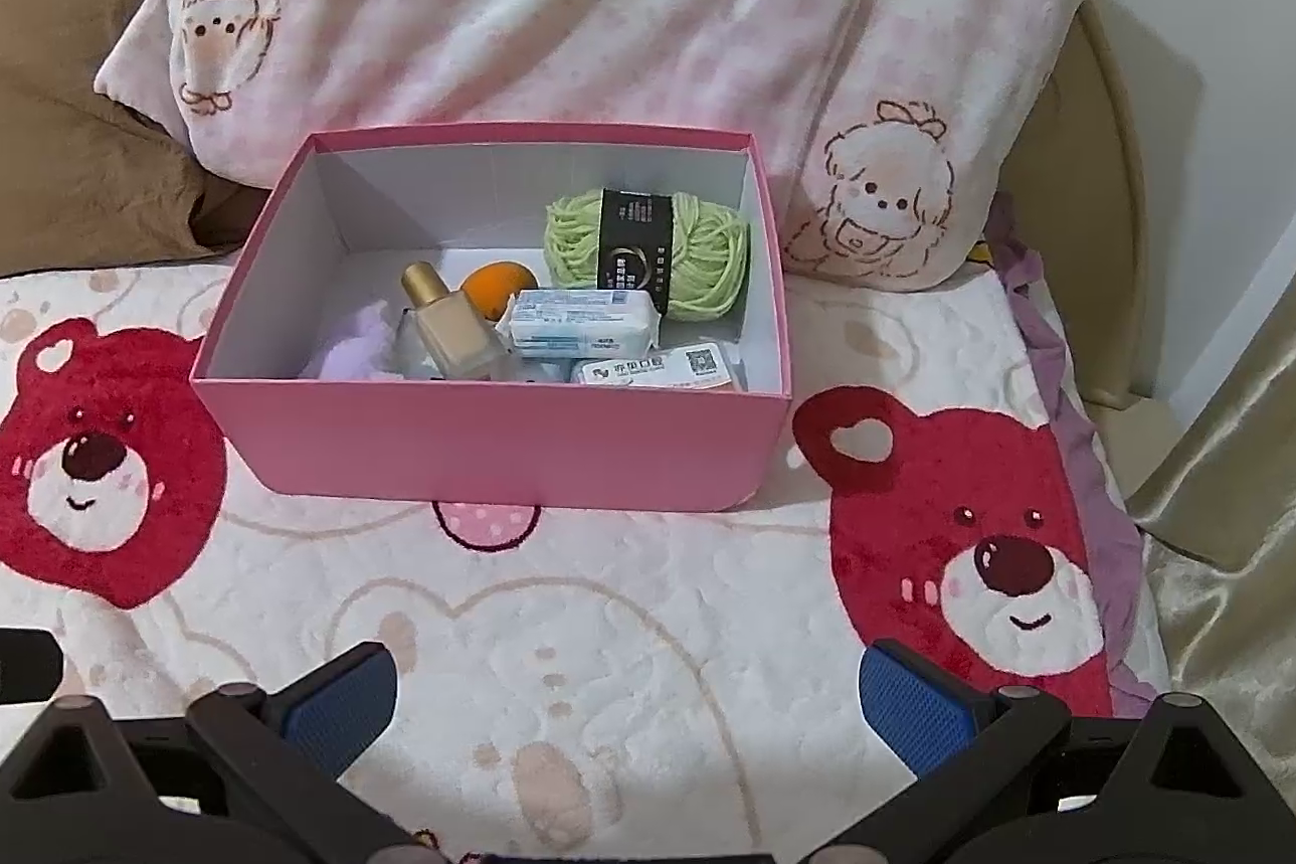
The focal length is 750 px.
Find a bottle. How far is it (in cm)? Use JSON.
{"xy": [465, 348], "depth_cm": 36.8}
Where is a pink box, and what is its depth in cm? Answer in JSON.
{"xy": [364, 203], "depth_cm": 41.9}
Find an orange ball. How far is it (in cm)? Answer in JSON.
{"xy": [493, 281], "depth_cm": 41.1}
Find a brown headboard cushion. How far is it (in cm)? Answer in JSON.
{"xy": [1074, 176], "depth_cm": 57.5}
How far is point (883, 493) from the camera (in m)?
0.382
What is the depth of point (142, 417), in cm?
38.6
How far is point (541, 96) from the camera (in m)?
0.402
